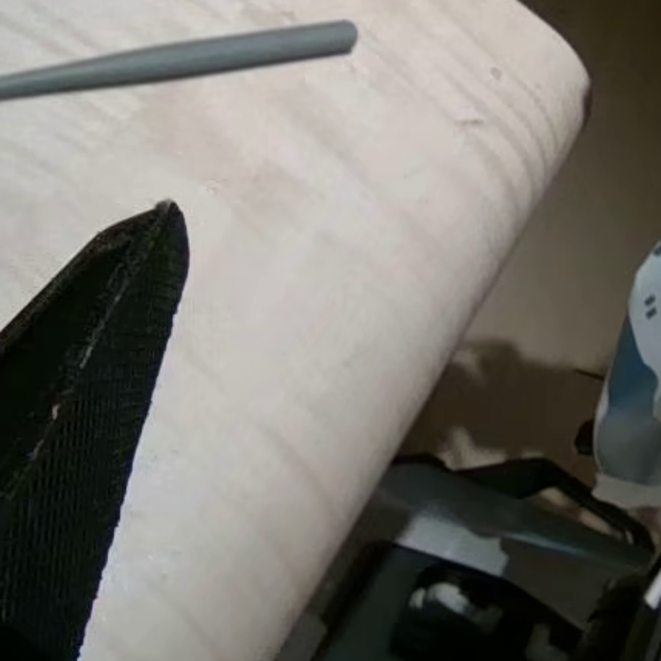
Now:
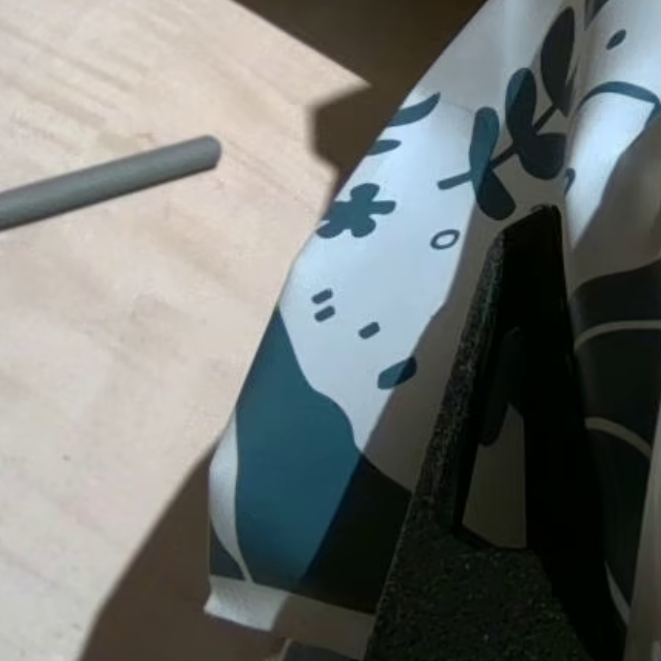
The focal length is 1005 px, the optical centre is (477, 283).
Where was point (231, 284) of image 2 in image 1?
[352, 164]
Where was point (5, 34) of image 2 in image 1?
out of view
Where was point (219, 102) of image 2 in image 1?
out of view
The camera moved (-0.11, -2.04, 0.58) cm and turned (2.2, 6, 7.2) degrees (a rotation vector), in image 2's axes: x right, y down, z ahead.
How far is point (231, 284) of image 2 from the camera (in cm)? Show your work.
Same point in image 1: (352, 164)
Lens distortion: small
With the camera's turn undone = (352, 164) rotated by (-2.2, -6, -7.2) degrees = (232, 224)
Parallax in y = 224 − 284 = -60 px
Pixels from centre = 224 − 283 = -59 px
Depth = (focal length × move down − pixels from centre × move ahead) ÷ parallax = (1005 × (-2.04) − (-59) × 0.58) ÷ (-60) = (-2050.2 − (-34.22)) ÷ (-60) = -2015.98 ÷ (-60) = 33.6 cm
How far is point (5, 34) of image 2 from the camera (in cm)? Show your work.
Same point in image 1: out of view, so can't triangulate
Depth by eye ≈ 34.0 cm
